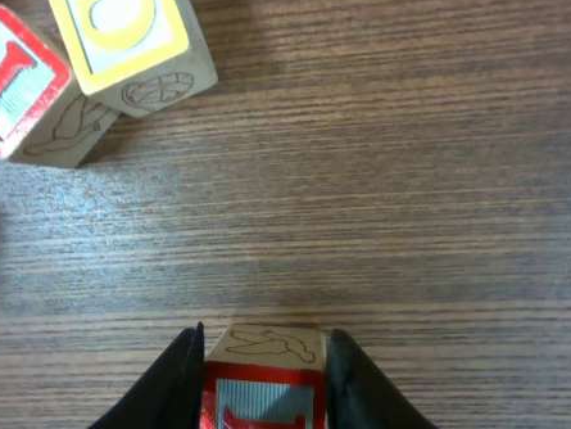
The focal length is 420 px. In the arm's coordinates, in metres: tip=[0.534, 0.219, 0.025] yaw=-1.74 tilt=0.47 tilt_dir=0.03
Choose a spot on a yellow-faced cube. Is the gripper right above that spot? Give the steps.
Yellow-faced cube: pixel (122, 9)
Spot straight below the gripper: (264, 349)
Offset right in the picture ≈ -0.035 m
Offset up in the picture ≈ 0.080 m
Picture right, in the arm's axes = (cos(yaw), sin(yaw)) = (cos(-1.74), sin(-1.74)) = (-0.168, -0.986)
Picture up, in the arm's axes = (-sin(yaw), cos(yaw)) = (0.986, -0.168)
Move = offset right × picture right + offset up × picture up = -0.035 × (-0.168, -0.986) + 0.080 × (0.986, -0.168) = (0.085, 0.021) m
Target = tip + move = (0.534, 0.219) + (0.085, 0.021) = (0.619, 0.240) m
Distance to move = √(0.085² + 0.021²) = 0.088 m
Lined up (within 0.02 m)? 0.088 ≥ 0.02, so no
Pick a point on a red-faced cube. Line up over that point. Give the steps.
Red-faced cube: pixel (5, 84)
Spot straight below the gripper: (264, 349)
Offset right in the picture ≈ -0.066 m
Offset up in the picture ≈ 0.063 m
Picture right, in the arm's axes = (cos(yaw), sin(yaw)) = (cos(-1.74), sin(-1.74)) = (-0.168, -0.986)
Picture up, in the arm's axes = (-sin(yaw), cos(yaw)) = (0.986, -0.168)
Move = offset right × picture right + offset up × picture up = -0.066 × (-0.168, -0.986) + 0.063 × (0.986, -0.168) = (0.073, 0.054) m
Target = tip + move = (0.534, 0.219) + (0.073, 0.054) = (0.607, 0.273) m
Distance to move = √(0.073² + 0.054²) = 0.091 m
Already lined up (within 0.02 m)? 0.091 ≥ 0.02, so no
